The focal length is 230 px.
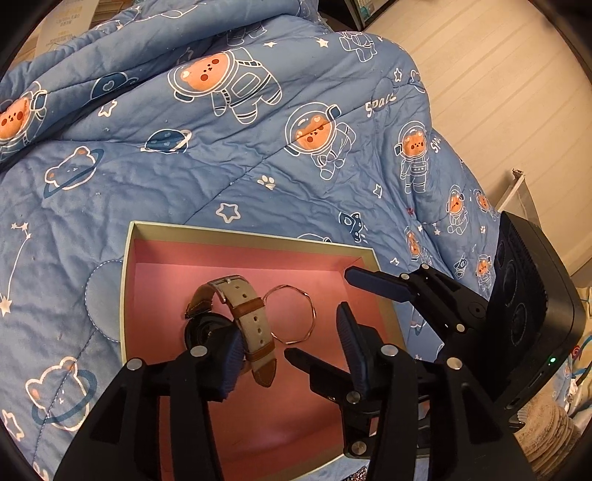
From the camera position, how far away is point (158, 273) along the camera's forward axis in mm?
135

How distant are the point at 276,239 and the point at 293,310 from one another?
0.224 ft

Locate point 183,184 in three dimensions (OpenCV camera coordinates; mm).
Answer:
(-100, -58, 180)

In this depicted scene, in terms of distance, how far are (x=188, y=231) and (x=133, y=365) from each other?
0.257 ft

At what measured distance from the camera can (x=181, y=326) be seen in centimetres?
12.8

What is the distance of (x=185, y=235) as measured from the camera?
120mm

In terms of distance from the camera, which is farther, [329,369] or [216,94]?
[216,94]

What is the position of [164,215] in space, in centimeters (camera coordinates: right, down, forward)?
(-10.3, -2.6, 15.6)

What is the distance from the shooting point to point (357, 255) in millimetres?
208

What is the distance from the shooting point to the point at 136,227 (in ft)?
0.33

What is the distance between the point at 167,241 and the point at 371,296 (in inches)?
6.86

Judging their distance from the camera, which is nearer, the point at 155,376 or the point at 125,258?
the point at 155,376

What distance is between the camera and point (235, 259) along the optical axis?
0.16m

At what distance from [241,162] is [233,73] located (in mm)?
99

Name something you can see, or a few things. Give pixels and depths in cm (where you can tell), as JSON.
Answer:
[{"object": "thin wavy wire bangle", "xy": [313, 315]}, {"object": "cream-rimmed box", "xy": [241, 235], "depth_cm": 13.4}, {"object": "watch", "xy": [255, 326], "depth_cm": 9.7}, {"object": "clear bin", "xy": [518, 192]}, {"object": "blue quilt", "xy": [221, 147], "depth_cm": 21.5}]

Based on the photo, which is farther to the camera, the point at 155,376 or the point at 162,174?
the point at 162,174

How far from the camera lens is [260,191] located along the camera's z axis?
0.23 meters

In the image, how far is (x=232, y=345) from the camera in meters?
0.08
